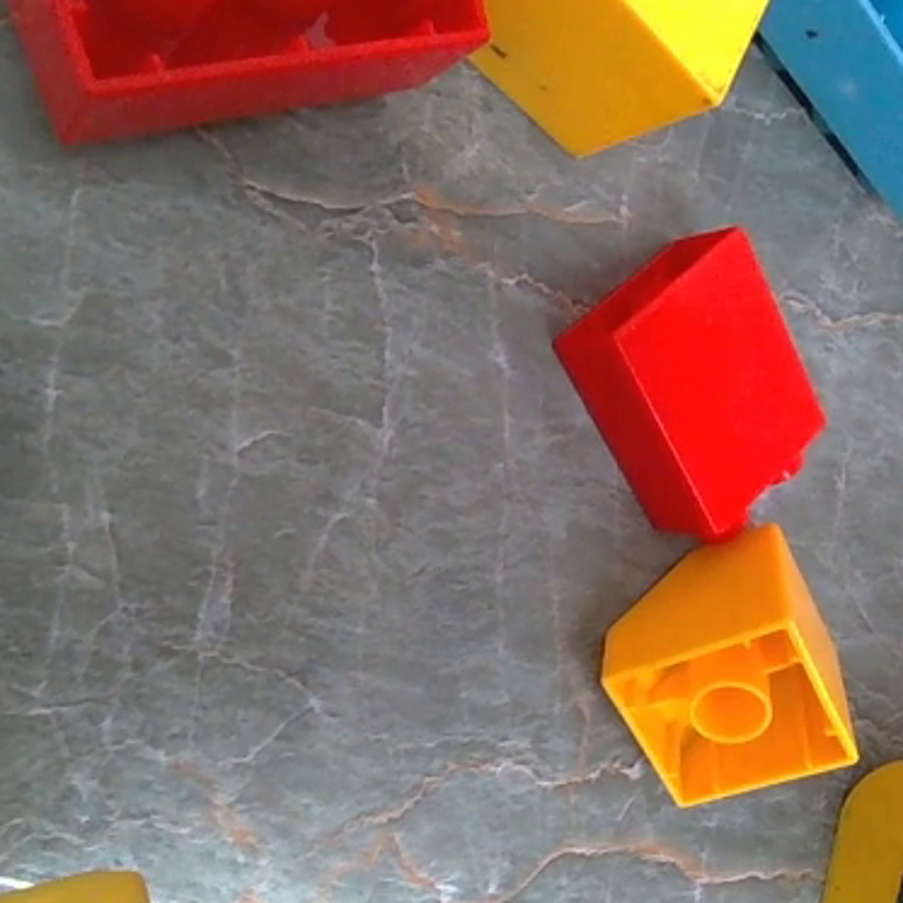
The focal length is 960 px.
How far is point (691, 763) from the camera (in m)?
0.165
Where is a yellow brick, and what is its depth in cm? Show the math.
Location: (606, 64)
Opposite edges: (480, 68), (737, 68)
Size in the image = 737 - 480 = 257 px
Real size ≈ 3.6 cm
Depth = focal length × real size / size in the image = 960 × 3.6 / 257 = 13.4 cm
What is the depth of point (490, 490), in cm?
14.7
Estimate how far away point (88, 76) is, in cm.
9.1
